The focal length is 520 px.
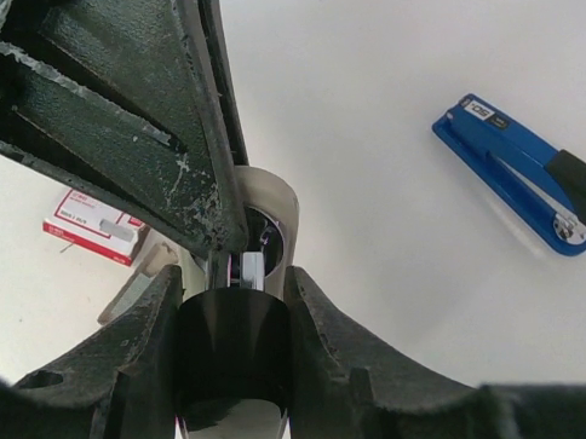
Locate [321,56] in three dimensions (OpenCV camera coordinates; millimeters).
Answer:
(24, -143, 458)

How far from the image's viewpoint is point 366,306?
383 millimetres

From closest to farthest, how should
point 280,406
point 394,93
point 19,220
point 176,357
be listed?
1. point 176,357
2. point 280,406
3. point 19,220
4. point 394,93

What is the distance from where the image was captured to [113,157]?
132 mm

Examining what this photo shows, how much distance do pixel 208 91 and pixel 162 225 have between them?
3.9 cm

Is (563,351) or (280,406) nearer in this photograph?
(280,406)

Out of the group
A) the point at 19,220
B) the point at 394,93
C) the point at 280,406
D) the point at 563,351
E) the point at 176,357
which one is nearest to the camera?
the point at 176,357

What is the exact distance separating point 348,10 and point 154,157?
401 millimetres

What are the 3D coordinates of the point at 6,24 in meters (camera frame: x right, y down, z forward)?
(-0.063, -0.043, 0.107)

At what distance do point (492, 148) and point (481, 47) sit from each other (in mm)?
128

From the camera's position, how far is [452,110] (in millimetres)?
427

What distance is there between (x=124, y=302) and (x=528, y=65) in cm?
41.1

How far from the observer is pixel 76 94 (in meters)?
0.12

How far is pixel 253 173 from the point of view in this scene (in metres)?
0.15

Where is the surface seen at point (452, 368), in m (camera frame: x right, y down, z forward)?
(0.111, 0.105, 0.378)

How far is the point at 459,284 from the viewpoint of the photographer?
0.40 m

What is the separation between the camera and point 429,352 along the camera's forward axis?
14.94 inches

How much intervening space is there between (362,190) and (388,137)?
56 mm

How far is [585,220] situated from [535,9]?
0.24 meters

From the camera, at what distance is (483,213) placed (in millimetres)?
429

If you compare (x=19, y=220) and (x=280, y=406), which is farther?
(x=19, y=220)

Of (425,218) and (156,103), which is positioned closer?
(156,103)

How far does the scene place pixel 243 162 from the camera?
0.492 feet
